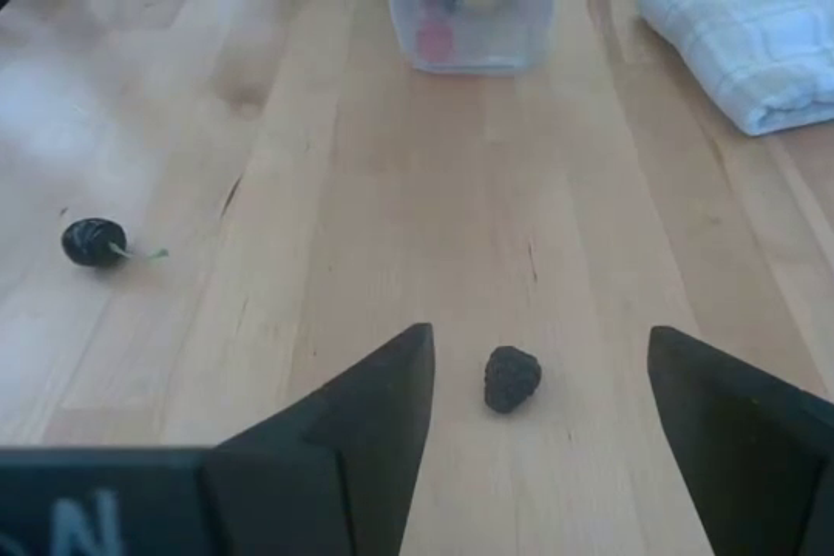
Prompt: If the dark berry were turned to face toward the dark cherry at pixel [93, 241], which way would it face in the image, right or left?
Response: left

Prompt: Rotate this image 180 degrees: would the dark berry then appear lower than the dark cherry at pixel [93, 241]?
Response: no

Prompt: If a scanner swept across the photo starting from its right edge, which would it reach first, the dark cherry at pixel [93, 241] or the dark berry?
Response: the dark berry

